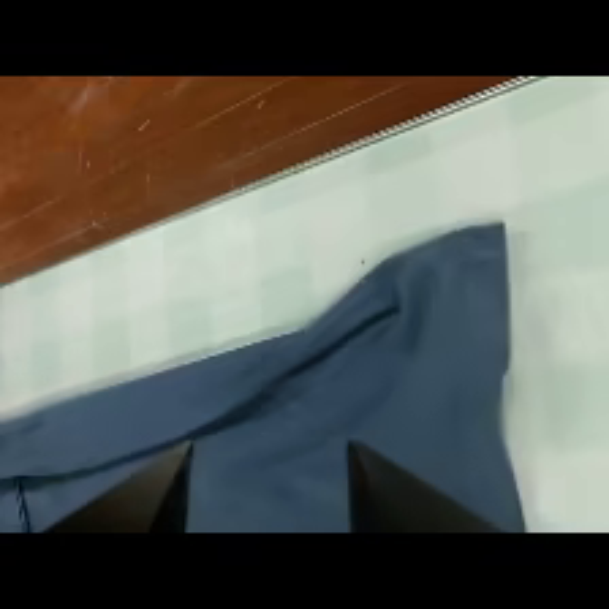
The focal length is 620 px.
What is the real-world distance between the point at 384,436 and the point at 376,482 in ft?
0.594

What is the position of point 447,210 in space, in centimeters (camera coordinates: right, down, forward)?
(9.9, -6.9, 33.7)

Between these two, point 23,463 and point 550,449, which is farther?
point 23,463

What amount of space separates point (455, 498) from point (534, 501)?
0.037 m

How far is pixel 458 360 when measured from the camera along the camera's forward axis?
1.048 feet

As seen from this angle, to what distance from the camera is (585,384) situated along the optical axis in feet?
0.943

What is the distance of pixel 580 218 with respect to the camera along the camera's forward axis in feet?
0.976

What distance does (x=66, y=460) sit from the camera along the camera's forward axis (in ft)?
1.613

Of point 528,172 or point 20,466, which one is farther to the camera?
point 20,466

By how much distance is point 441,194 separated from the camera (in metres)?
0.340

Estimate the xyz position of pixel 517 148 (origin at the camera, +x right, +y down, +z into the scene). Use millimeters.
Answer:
(129, -97, 319)

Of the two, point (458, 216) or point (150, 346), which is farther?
point (150, 346)

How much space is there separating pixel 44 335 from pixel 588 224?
0.418m

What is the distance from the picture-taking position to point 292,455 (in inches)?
14.73

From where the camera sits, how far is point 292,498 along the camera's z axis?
0.370 m

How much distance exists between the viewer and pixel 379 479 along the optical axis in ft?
0.536

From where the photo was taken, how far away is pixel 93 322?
49.7cm

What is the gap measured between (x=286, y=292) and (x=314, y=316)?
0.086 ft

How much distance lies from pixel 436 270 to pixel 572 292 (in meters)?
0.067

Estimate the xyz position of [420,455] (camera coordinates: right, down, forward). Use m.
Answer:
(0.082, 0.062, 0.328)

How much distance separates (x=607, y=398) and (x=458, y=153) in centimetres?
14.7
